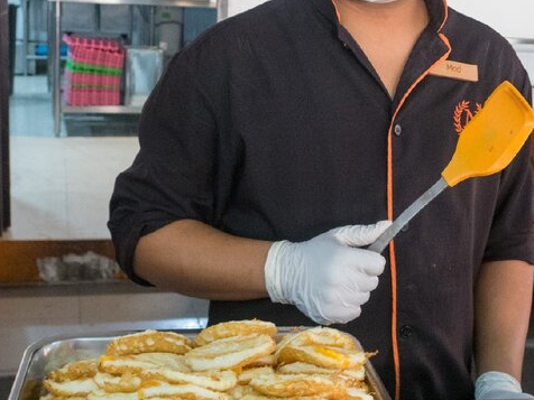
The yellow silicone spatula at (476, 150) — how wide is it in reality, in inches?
2.2
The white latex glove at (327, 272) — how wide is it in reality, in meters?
0.104
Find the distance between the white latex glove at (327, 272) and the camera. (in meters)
1.198
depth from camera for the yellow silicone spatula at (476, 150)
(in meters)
1.143
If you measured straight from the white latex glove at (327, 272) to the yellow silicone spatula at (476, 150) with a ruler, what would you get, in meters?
0.218
